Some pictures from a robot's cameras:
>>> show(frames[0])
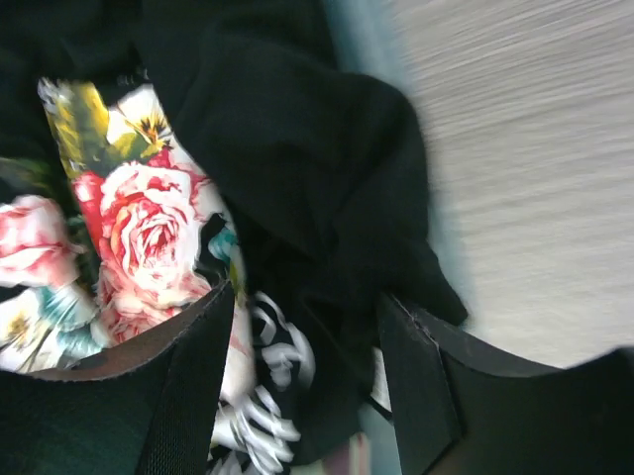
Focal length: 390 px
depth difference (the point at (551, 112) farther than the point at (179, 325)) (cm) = 11
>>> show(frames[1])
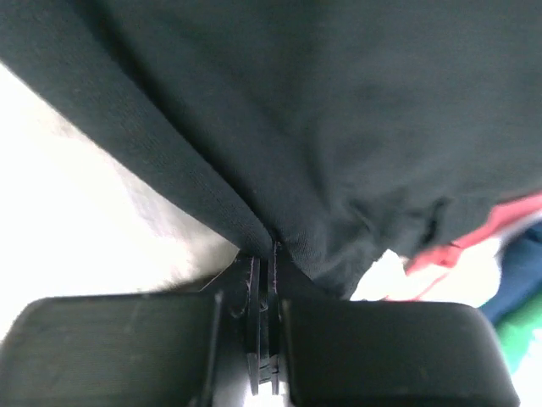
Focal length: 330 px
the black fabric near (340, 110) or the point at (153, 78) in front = point at (153, 78)
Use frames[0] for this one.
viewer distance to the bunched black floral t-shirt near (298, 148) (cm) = 16
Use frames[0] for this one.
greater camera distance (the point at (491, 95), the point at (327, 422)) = point at (491, 95)
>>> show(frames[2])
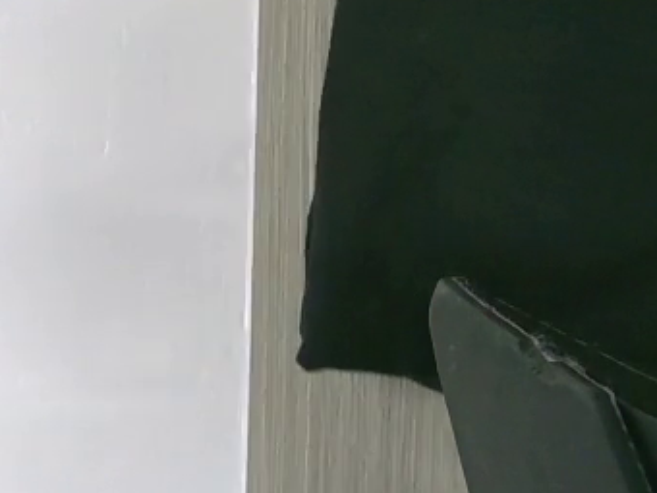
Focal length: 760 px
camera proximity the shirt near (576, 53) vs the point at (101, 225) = shirt near (576, 53)
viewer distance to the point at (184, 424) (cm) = 32
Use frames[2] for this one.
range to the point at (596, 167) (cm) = 20
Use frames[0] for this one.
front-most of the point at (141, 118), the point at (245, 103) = point at (245, 103)
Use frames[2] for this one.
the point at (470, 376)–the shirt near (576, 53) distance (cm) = 10
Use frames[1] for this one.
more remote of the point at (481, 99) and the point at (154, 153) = point at (481, 99)
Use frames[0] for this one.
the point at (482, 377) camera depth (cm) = 6
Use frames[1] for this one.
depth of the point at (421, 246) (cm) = 22
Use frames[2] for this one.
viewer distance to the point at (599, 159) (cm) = 19
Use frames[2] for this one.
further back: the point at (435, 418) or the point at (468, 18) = point at (435, 418)
